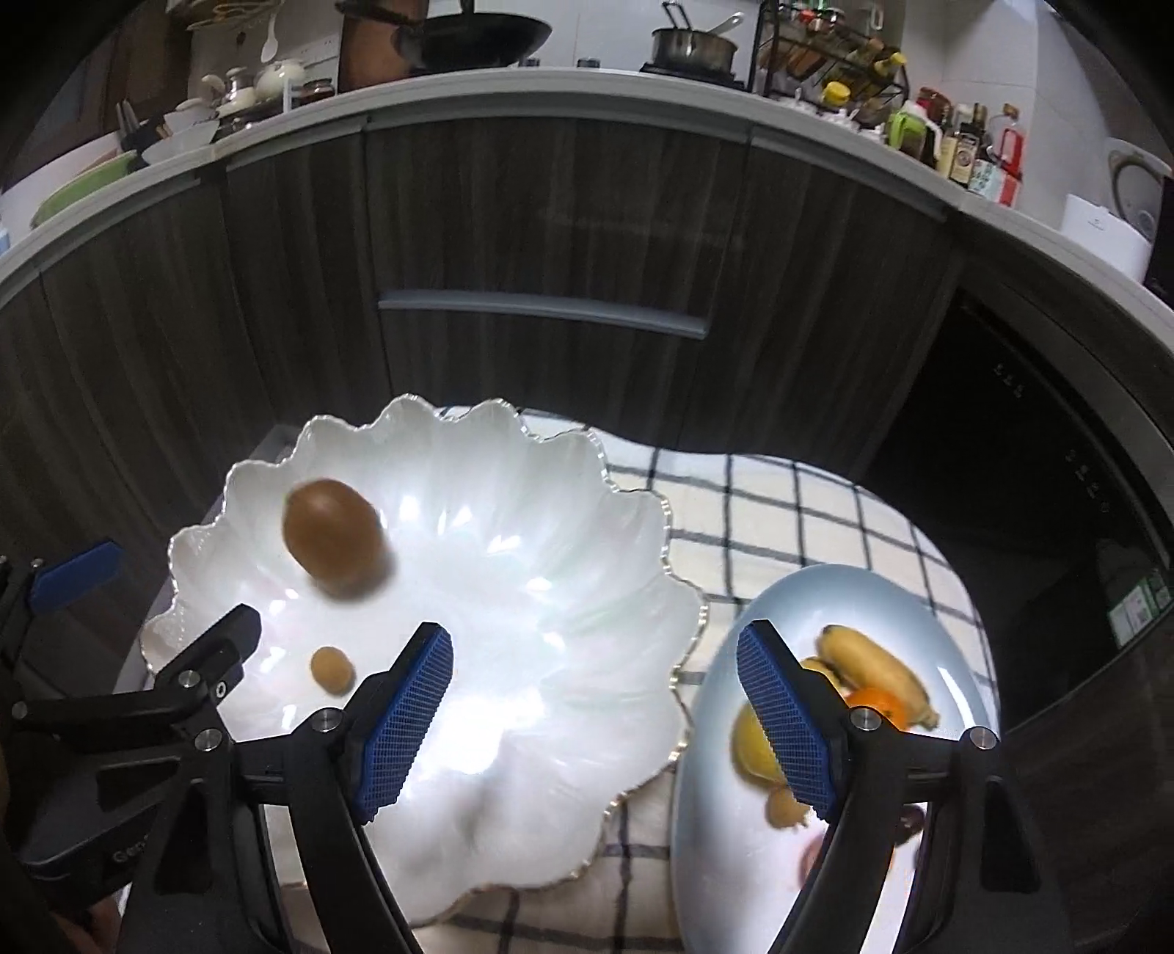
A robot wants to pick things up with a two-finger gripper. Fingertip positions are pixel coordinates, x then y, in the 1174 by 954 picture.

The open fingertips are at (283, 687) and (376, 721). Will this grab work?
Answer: No

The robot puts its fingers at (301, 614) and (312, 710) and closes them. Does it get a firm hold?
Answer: No

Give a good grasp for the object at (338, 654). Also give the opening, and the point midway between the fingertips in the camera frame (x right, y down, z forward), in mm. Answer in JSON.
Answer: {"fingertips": [[311, 702], [364, 647]], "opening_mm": 46, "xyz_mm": [-139, 92, 204]}

